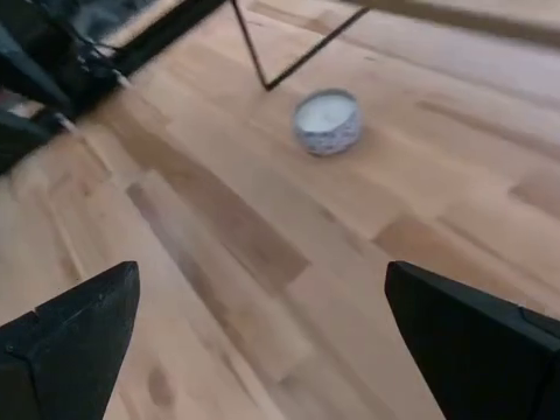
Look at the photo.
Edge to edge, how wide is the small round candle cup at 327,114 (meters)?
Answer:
0.058 meters
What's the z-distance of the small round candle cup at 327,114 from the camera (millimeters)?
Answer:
344 millimeters
